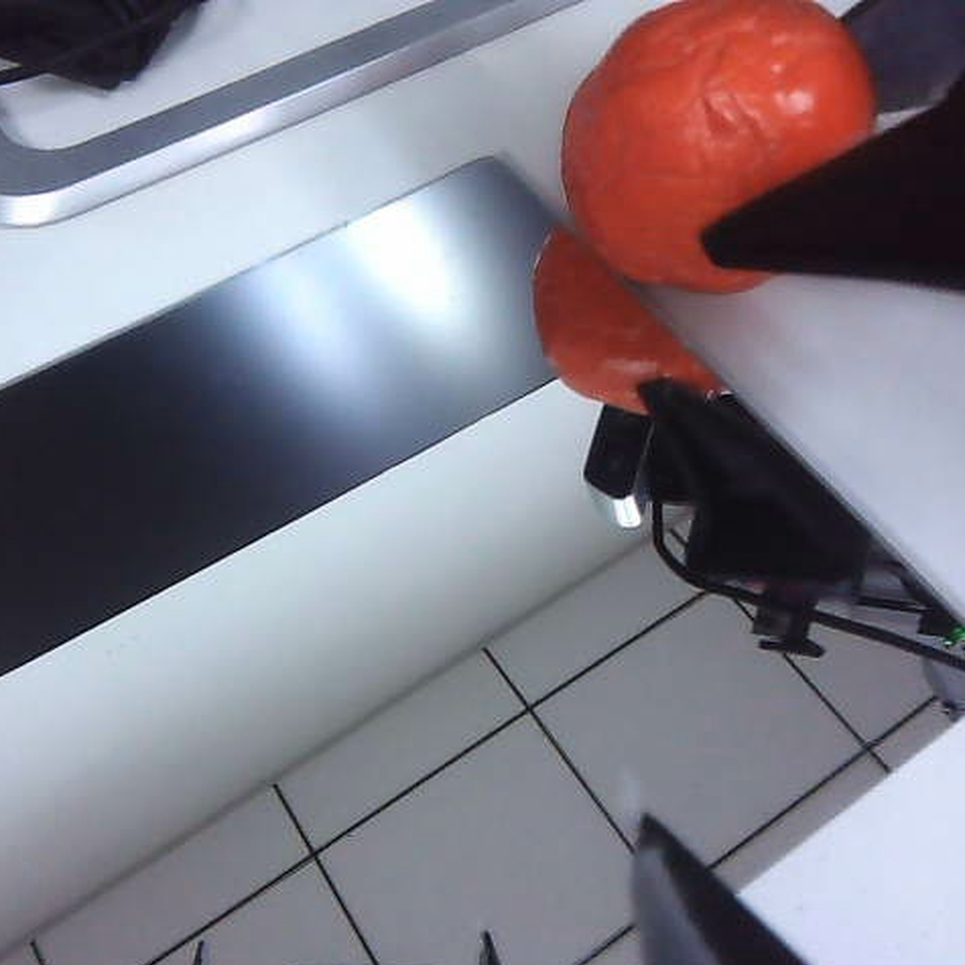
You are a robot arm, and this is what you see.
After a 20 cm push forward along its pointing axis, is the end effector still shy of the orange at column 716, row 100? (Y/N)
N
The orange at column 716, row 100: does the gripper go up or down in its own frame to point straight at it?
up
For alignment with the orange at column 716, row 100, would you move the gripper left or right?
right
